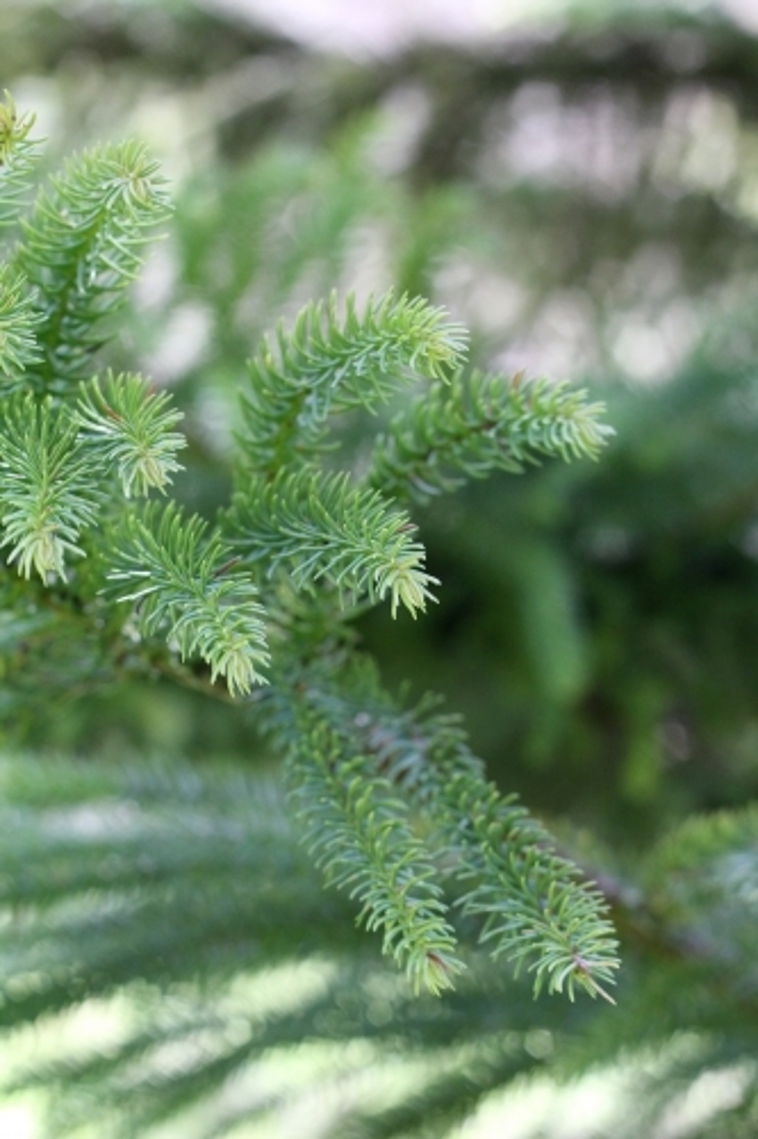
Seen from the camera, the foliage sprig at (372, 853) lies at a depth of 39.4 cm.
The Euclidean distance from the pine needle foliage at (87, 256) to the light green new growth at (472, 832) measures 17.3 cm.
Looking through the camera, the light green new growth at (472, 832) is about 42.3 cm away.
